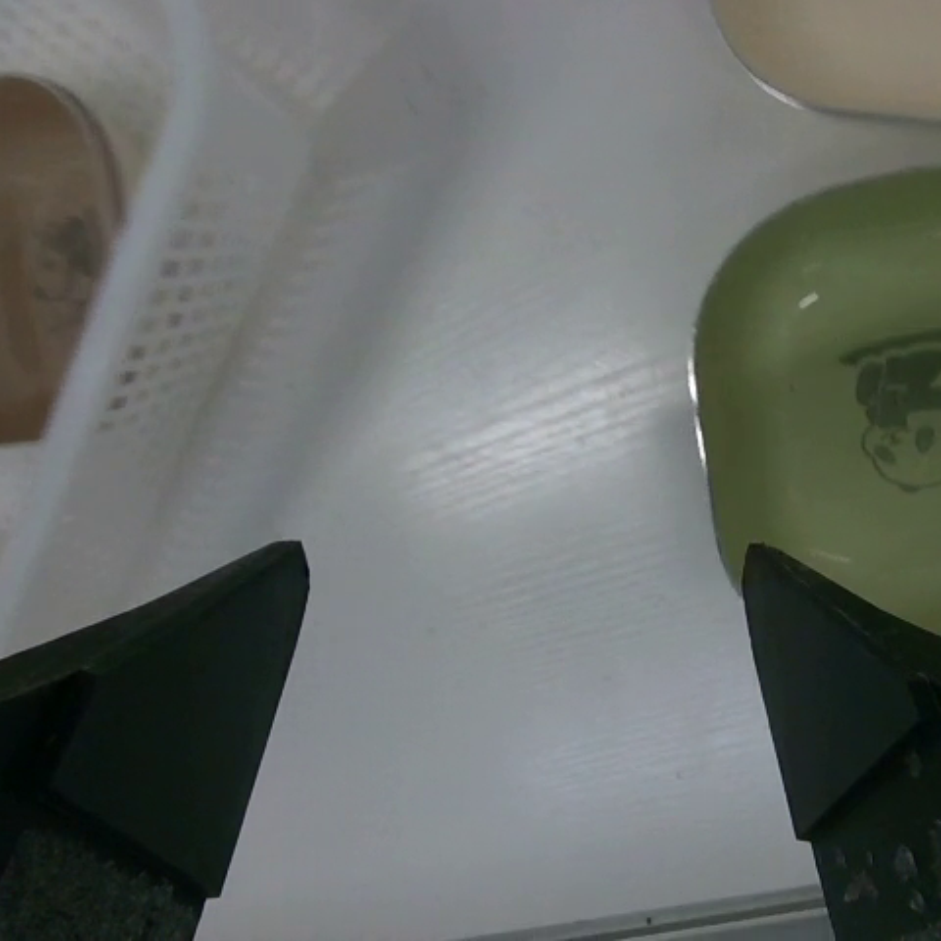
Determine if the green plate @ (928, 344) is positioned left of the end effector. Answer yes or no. no
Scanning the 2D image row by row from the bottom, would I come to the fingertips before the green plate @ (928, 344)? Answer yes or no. yes
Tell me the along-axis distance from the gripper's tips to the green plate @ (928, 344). 10.3 centimeters
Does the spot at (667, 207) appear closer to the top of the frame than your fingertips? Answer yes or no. yes
